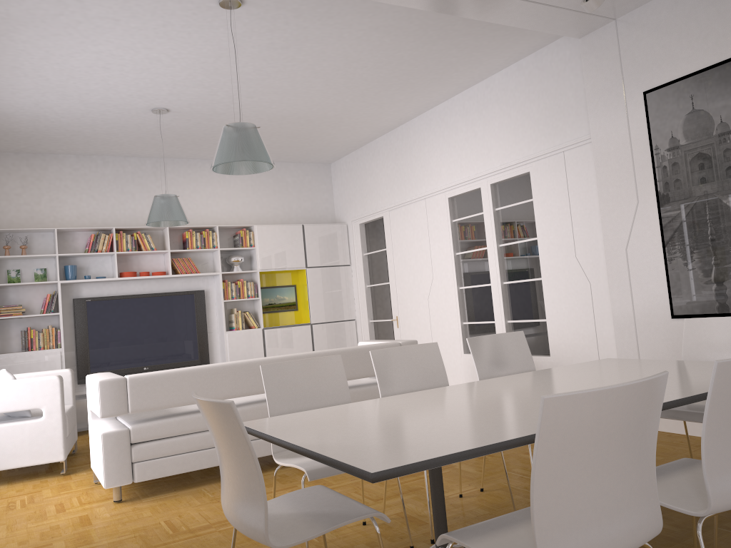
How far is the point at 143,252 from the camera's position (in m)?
8.21

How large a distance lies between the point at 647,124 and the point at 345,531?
3753 millimetres

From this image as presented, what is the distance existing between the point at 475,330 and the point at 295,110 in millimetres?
3258

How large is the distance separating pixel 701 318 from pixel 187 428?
3471 millimetres

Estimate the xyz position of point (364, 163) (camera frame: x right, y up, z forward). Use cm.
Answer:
(-2, 141, 917)

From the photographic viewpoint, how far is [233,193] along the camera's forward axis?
9270 millimetres

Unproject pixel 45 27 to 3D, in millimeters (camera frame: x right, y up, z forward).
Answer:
(-2422, 1765, 4787)

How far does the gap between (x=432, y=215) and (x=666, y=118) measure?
3349mm

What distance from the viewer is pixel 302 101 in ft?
23.0

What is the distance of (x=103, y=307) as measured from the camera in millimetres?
8096

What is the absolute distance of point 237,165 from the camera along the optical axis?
4.75 metres

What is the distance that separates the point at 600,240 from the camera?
18.4ft

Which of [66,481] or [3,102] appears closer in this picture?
[66,481]

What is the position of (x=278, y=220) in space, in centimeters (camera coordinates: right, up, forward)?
(-131, 60, 958)

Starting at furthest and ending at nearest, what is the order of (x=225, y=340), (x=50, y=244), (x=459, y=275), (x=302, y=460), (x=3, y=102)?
1. (x=225, y=340)
2. (x=50, y=244)
3. (x=459, y=275)
4. (x=3, y=102)
5. (x=302, y=460)

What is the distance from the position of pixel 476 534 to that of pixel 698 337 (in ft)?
8.20

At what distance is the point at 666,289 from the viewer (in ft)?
16.0

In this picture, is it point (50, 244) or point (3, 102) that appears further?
point (50, 244)

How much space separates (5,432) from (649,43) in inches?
236

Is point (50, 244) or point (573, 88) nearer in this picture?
point (573, 88)

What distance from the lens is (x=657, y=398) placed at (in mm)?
1732

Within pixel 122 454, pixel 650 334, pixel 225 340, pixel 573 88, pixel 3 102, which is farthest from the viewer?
pixel 225 340

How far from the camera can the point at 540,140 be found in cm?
617
